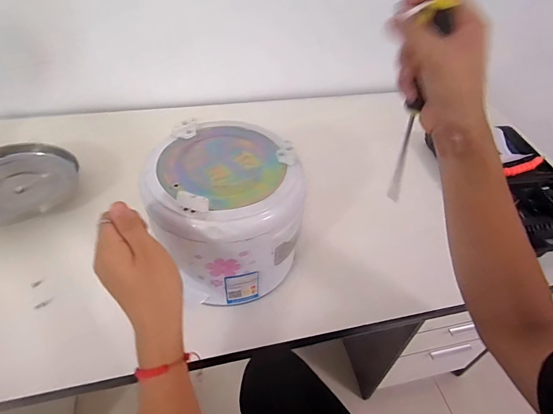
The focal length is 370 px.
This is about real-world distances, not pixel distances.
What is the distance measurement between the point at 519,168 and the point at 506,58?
45.36 inches

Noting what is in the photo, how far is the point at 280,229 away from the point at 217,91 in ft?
1.551

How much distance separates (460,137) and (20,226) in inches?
24.50

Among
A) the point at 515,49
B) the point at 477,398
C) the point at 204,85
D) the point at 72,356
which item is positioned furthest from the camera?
the point at 515,49

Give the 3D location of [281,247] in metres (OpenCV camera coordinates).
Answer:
(0.006, 0.052, 0.477)

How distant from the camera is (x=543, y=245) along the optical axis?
0.592 metres

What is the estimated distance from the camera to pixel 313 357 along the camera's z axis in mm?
1166

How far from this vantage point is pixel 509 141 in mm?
797

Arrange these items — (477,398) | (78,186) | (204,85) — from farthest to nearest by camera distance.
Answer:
(477,398)
(204,85)
(78,186)

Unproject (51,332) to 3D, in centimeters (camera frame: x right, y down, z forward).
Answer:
(-28.6, 16.1, 47.5)

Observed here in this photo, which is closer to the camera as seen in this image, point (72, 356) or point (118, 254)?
point (118, 254)

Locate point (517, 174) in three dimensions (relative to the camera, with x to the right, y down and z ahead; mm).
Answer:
(461, -61, 703)

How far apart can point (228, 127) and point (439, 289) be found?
40.7cm

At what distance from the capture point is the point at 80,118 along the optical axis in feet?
2.623

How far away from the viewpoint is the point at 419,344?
2.878 ft

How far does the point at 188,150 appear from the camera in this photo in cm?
47.9

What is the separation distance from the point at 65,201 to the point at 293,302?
41.2 cm

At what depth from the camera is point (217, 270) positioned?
0.460m

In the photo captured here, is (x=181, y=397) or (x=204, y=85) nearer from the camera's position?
(x=181, y=397)

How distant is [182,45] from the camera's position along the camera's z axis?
77.8 cm

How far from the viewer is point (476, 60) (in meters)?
0.349

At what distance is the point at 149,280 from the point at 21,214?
385mm
